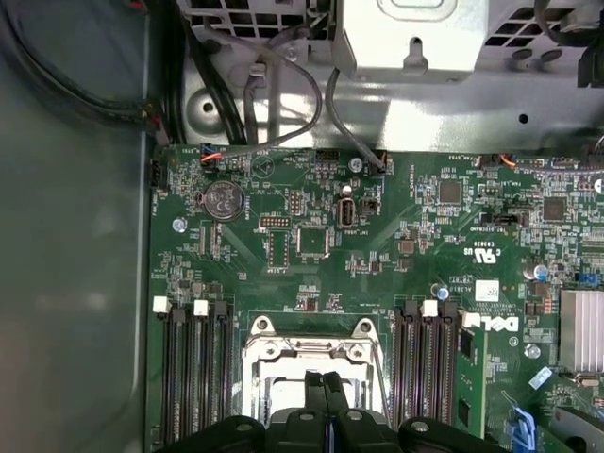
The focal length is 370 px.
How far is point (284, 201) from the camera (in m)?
0.203
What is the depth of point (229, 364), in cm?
19.9
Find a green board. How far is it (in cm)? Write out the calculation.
Position in the image: (458, 224)
Edge pixels: (149, 290), (558, 302)
Size in the image = √((558 − 149)² + (302 − 290)²) = 409 px
Real size ≈ 22.5 cm
Distance from the camera = focal length × real size / size in the image = 370 × 22.5 / 409 = 20.4 cm
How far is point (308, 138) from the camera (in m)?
0.216
